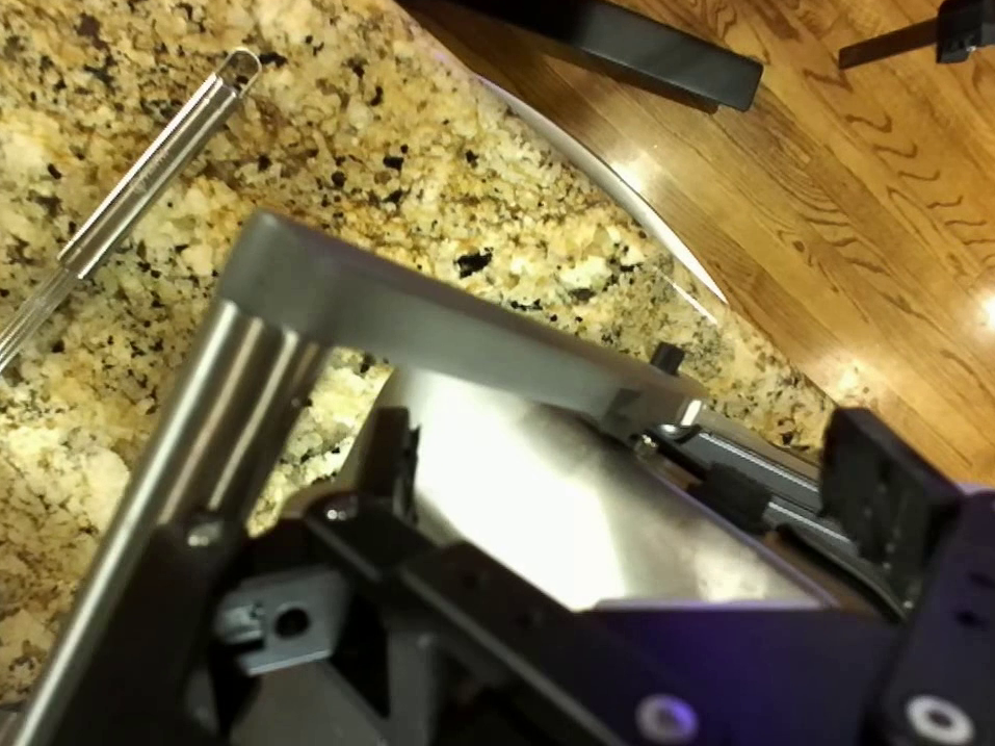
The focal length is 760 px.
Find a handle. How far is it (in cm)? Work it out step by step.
Location: (204, 114)
Edges: (69, 271), (255, 54)
Apparent span = sqrt((255 - 69)^2 + (271 - 54)^2) = 286 px
Real span ≈ 13.9 cm
Depth = focal length * real span / apparent span = 760 * 13.9 / 286 = 36.9 cm
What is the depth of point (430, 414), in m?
0.23
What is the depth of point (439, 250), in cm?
40.6
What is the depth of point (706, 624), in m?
0.09
